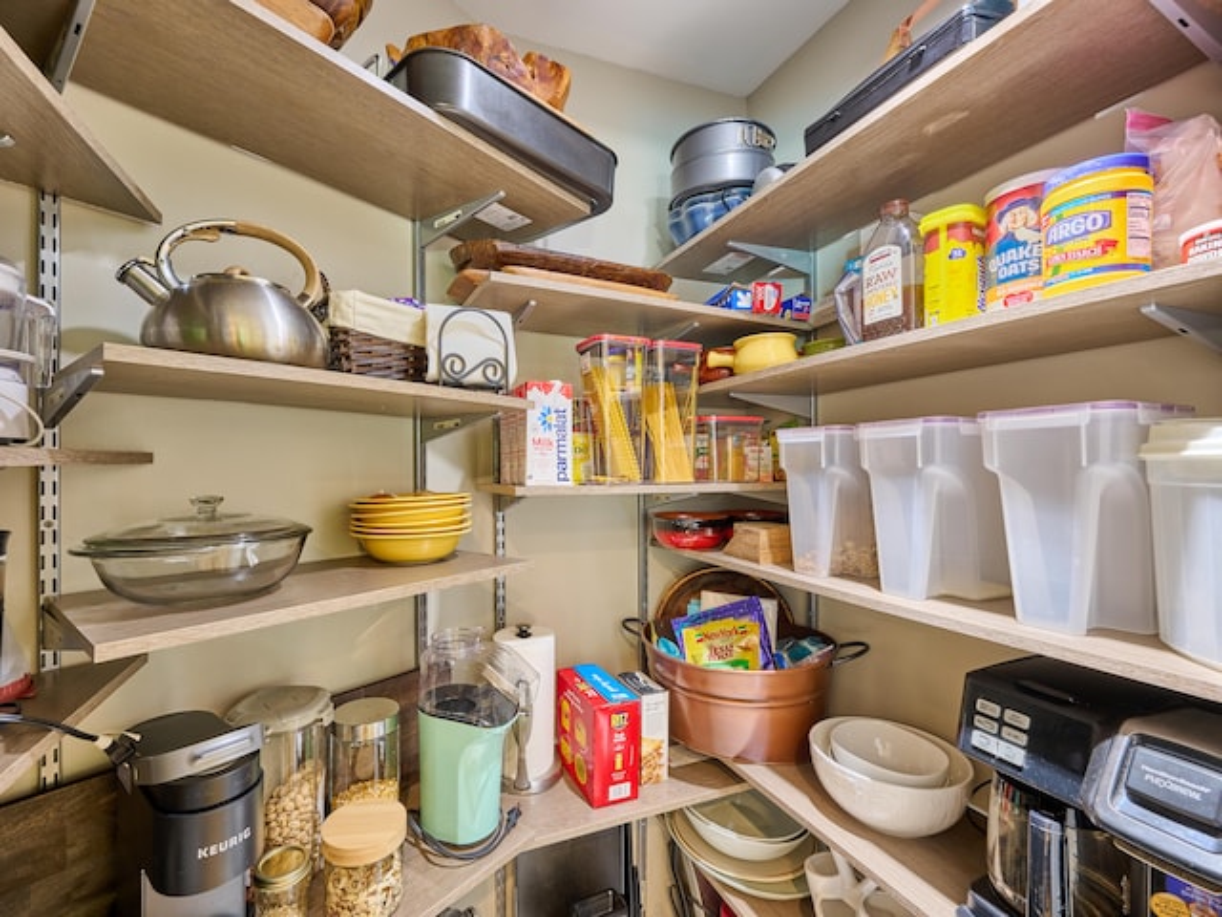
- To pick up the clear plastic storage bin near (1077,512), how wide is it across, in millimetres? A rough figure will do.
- The real-world width of the clear plastic storage bin near (1077,512) is close to 148 millimetres.
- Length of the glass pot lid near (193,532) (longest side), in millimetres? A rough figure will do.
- At full length, the glass pot lid near (193,532) measures close to 261 millimetres.
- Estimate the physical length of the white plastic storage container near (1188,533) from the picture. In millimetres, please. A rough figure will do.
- In real life, the white plastic storage container near (1188,533) is about 209 millimetres long.
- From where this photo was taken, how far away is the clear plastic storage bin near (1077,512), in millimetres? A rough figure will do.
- The clear plastic storage bin near (1077,512) lies at roughly 671 millimetres from the camera.
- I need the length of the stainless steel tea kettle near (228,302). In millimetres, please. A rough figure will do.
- The physical length of the stainless steel tea kettle near (228,302) comes to roughly 237 millimetres.
